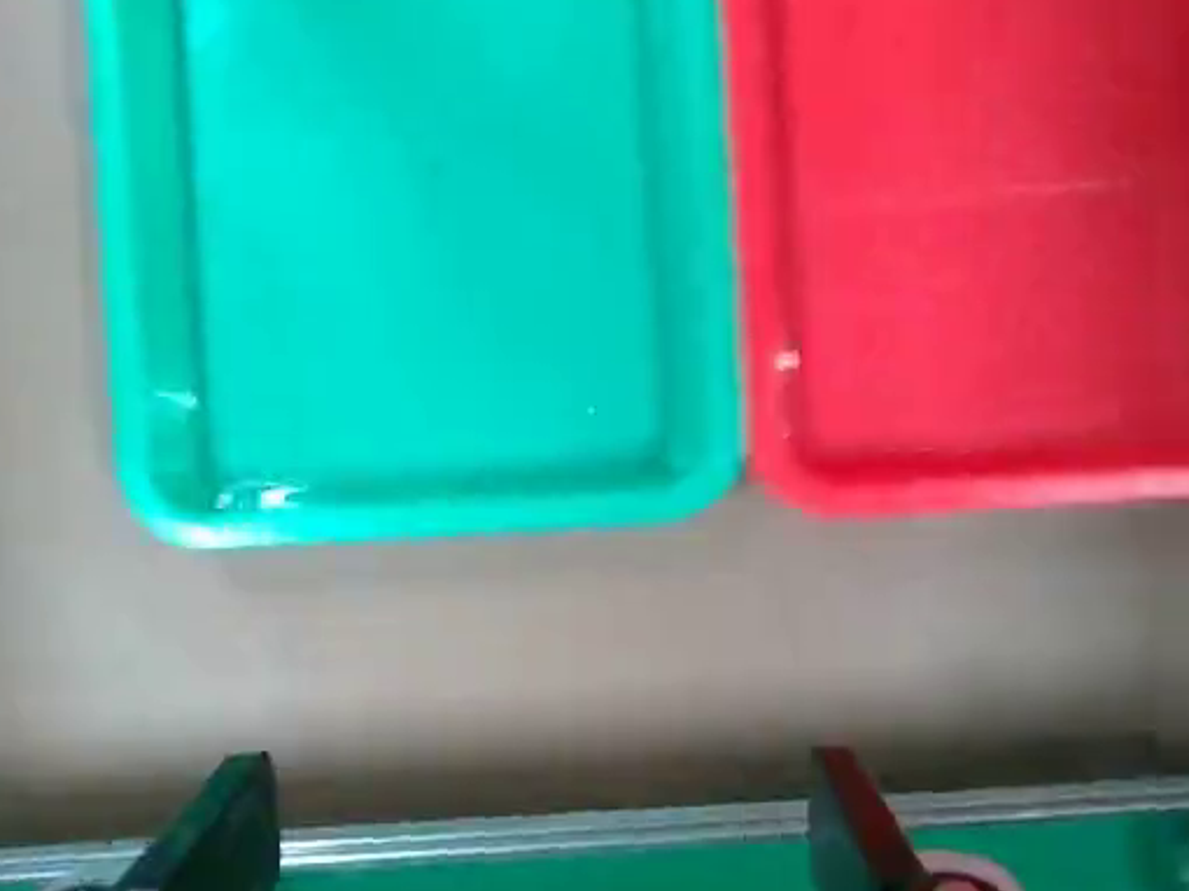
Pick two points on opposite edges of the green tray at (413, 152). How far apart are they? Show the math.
True size ≈ 26.0 cm
Edges: (101, 214), (722, 177)
Size in the image = √((722 - 101)² + (214 - 177)²) = 622 px
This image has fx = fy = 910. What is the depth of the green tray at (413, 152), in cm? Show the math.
Distance from the camera = focal length × true size / size in the image = 910 × 26.0 / 622 = 38.0 cm
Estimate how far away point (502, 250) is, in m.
0.40
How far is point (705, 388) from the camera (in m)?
0.38
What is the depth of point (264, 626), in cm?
40.6
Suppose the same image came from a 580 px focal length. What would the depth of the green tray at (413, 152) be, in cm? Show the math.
Distance from the camera = focal length × true size / size in the image = 580 × 26.0 / 622 = 24.2 cm
